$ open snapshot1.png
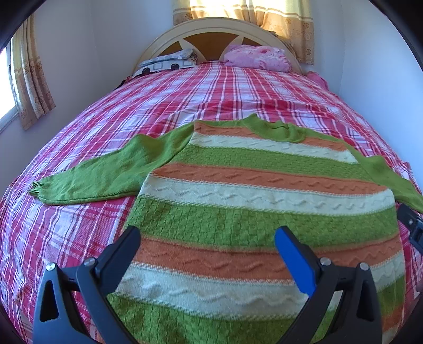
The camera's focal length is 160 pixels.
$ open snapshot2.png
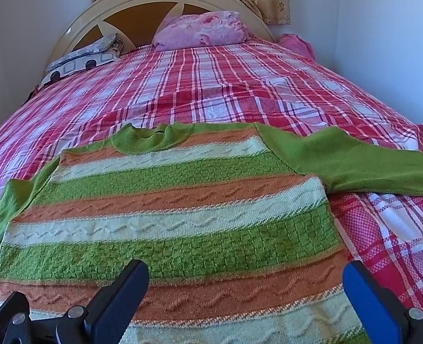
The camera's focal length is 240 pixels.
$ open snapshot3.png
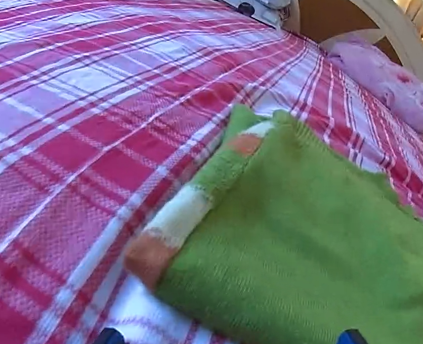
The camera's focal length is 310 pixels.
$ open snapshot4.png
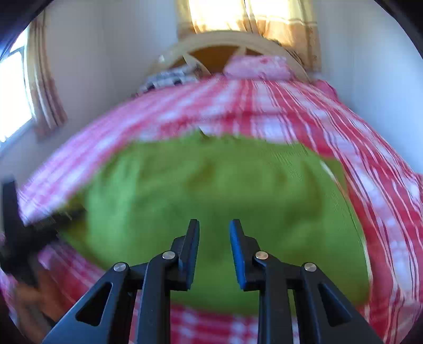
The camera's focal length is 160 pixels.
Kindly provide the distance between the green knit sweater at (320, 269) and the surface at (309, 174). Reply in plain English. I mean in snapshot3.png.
As the crow flies, the green knit sweater at (320, 269) to the surface at (309, 174) is 9.0 cm.
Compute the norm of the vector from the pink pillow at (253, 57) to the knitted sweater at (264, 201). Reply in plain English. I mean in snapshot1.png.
The distance from the pink pillow at (253, 57) to the knitted sweater at (264, 201) is 132.9 cm.
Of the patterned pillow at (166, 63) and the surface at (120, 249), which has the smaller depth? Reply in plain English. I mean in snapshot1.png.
Checking the patterned pillow at (166, 63) against the surface at (120, 249), the one with less depth is the surface at (120, 249).
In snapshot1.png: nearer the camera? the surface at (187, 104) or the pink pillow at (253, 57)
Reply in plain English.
Of the surface at (187, 104) and the pink pillow at (253, 57), the shallower in depth is the surface at (187, 104).
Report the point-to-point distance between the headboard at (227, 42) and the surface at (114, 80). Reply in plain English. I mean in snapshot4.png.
From the headboard at (227, 42) to the surface at (114, 80) it is 158.2 cm.
